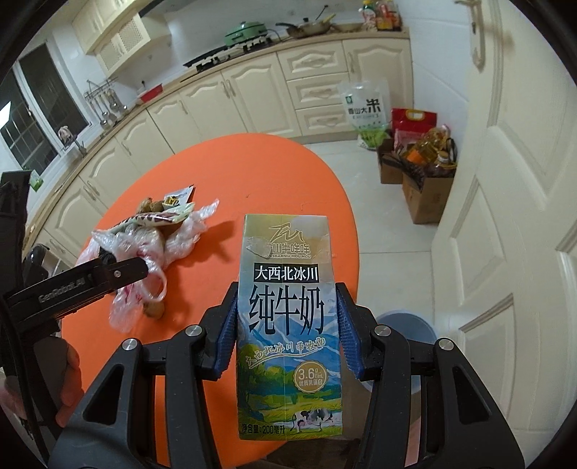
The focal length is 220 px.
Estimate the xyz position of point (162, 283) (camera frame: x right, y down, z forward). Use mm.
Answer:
(-126, 51, 197)

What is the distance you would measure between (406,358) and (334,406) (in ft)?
0.140

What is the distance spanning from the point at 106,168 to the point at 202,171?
151.6 cm

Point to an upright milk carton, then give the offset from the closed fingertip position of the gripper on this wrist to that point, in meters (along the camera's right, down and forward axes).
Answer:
[289, 325], offset (0.000, 0.006, -0.034)

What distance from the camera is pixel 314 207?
0.753 feet

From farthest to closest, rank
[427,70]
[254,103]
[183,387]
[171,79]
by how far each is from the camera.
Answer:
[171,79] → [254,103] → [427,70] → [183,387]

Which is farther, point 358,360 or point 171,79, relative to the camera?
point 171,79

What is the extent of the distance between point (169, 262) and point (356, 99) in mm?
1368

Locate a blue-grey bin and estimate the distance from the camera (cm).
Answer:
(404, 325), 56.8 cm

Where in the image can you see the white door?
(505, 181)

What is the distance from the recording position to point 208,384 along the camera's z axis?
14.4 centimetres

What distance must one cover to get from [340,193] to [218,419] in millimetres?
245

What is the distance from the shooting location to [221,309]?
0.092 m

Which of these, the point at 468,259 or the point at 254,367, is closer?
the point at 254,367

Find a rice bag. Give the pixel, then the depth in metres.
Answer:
(364, 108), 1.169 metres

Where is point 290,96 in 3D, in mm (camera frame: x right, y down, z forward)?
(22, -918, 1309)

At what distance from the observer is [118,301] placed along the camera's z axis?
0.170 metres

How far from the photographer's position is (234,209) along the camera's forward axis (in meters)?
0.261

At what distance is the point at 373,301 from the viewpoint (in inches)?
32.67

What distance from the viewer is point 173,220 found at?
0.224 m

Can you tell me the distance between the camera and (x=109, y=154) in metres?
1.213
